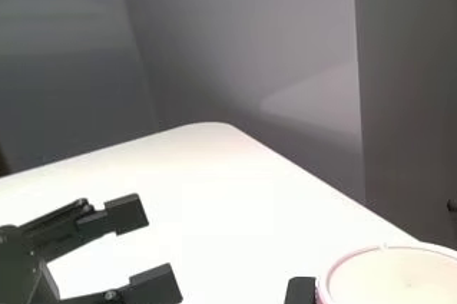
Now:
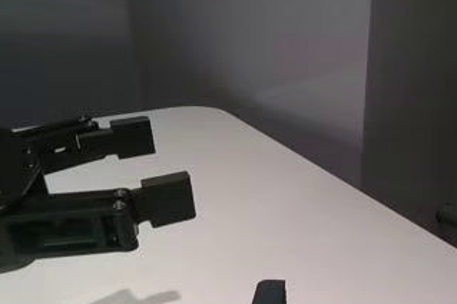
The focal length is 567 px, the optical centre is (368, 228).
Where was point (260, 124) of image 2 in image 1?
[265, 130]
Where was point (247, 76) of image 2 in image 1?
[248, 86]
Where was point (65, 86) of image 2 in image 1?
[79, 104]
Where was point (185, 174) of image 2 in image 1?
[168, 266]
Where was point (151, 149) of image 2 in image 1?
[144, 222]
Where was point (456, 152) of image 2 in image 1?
out of view
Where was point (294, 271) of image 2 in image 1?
hidden
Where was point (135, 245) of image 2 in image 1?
out of view
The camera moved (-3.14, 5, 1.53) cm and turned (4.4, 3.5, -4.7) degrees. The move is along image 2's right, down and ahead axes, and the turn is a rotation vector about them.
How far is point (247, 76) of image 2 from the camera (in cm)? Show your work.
Match in image 1: (248, 86)
Lens distortion: small
With the camera's turn undone = (248, 86) rotated by (-4.4, -3.5, 4.7) degrees = (224, 119)
Parallax in y = 119 - 76 = 43 px
Pixels from centre = 119 - 228 = -109 px
Depth = (focal length * move down - pixels from centre * move ahead) / parallax = (567 * 5 - (-109) * 1.53) / 43 = (2835 - (-166.77)) / 43 = 3001.77 / 43 = 69.8 cm
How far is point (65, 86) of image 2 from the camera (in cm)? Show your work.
Match in image 1: (79, 104)
Lens distortion: small
With the camera's turn undone = (79, 104) rotated by (-4.4, -3.5, 4.7) degrees = (49, 121)
Parallax in y = 121 - 86 = 35 px
Pixels from centre = 121 - 228 = -107 px
Depth = (focal length * move down - pixels from centre * move ahead) / parallax = (567 * 5 - (-107) * 1.53) / 35 = (2835 - (-163.71)) / 35 = 2998.71 / 35 = 85.7 cm
